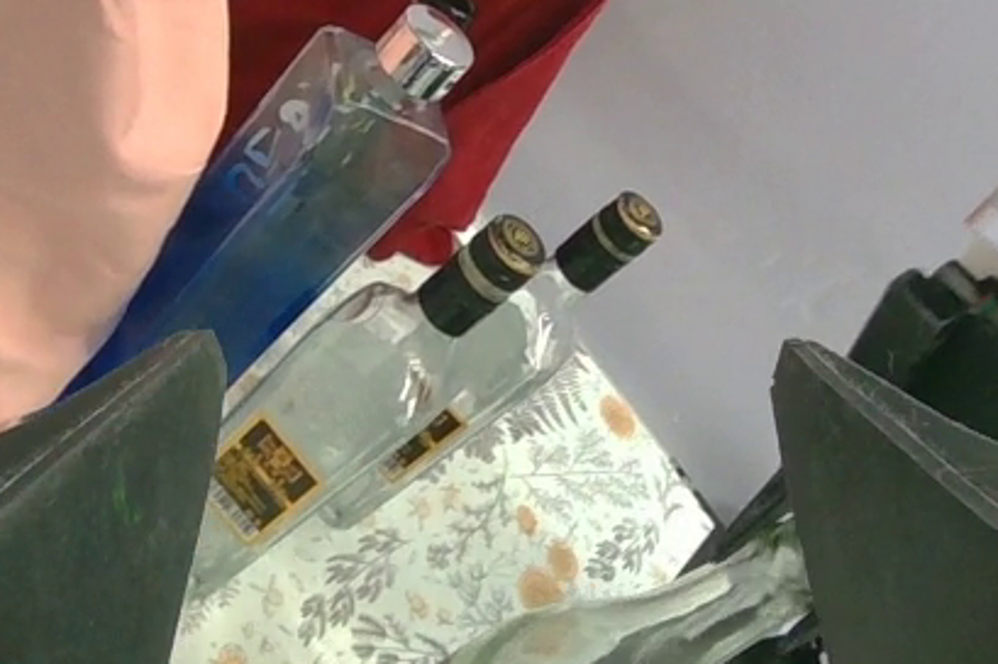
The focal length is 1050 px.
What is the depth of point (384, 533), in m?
0.660
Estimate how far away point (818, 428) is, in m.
0.128
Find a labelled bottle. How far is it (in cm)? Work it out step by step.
Position in the image: (364, 377)
Opposite edges: (297, 339), (391, 445)
Span in pixels = sqrt((391 - 297)^2 + (445 - 339)^2) = 142 px
Real span: about 6.5 cm
Distance = focal length * real span / span in pixels = 1050 * 6.5 / 142 = 48.1 cm
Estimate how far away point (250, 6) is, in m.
0.760
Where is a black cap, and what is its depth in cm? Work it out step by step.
Position in the image: (501, 259)
Opposite edges: (430, 318), (534, 229)
Span in pixels = sqrt((534 - 430)^2 + (318 - 229)^2) = 137 px
Real span: about 5.9 cm
Distance = focal length * real span / span in pixels = 1050 * 5.9 / 137 = 45.2 cm
